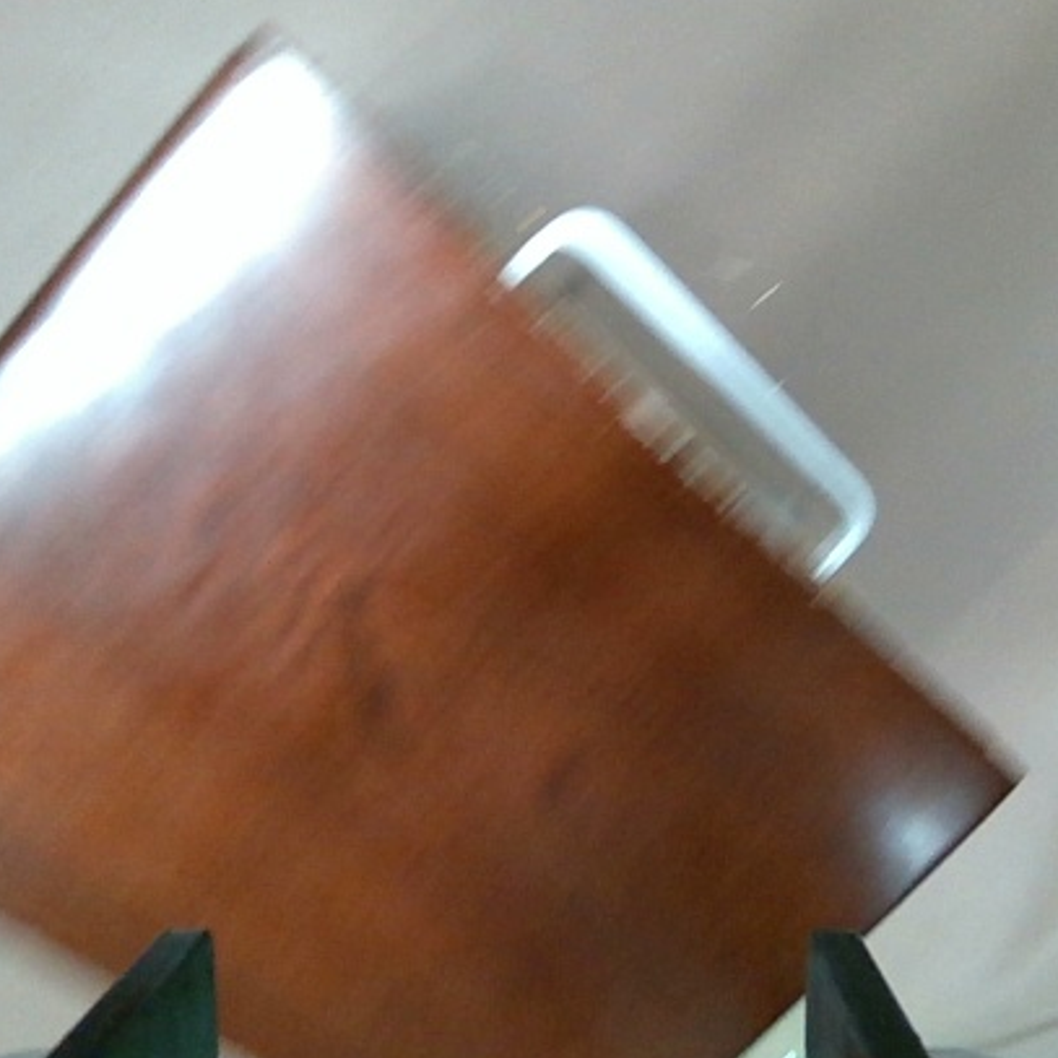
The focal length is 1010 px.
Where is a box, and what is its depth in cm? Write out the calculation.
Position in the image: (386, 692)
Opposite edges: (85, 964), (624, 422)
Size in the image = √((624 - 85)² + (964 - 422)²) = 764 px
Physical size ≈ 24.5 cm
Distance = focal length · physical size / size in the image = 1010 · 24.5 / 764 = 32.4 cm
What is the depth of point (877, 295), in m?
0.52
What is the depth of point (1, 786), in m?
0.30
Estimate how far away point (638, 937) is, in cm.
35.6
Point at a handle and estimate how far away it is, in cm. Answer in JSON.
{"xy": [703, 396], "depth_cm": 37.4}
